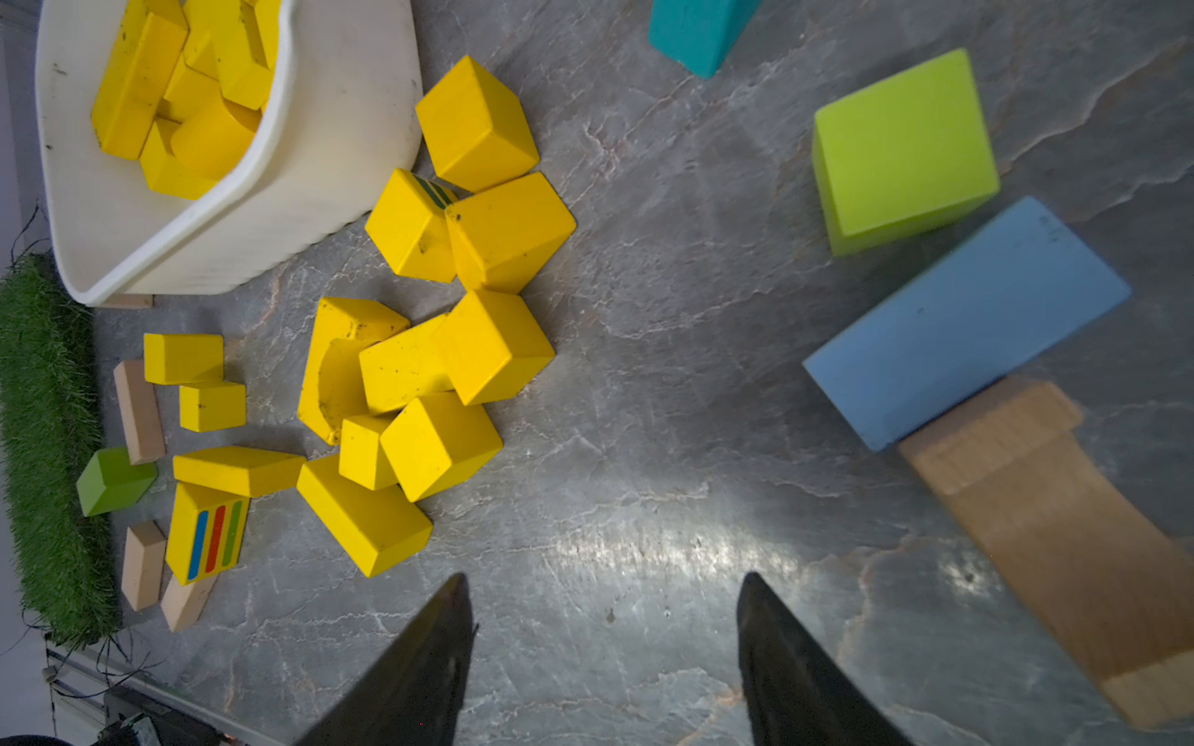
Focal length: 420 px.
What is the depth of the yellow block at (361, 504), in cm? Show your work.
Actual span: about 6.1 cm
Endpoints: (324, 458), (405, 558)
Span in the image = sqrt((405 - 324)^2 + (558 - 458)^2) = 129 px
Depth = focal length * actual span / span in the image = 420 * 6.1 / 129 = 19.9 cm
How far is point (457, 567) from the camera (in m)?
0.199
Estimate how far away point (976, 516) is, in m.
0.105
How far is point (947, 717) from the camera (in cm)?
11.7
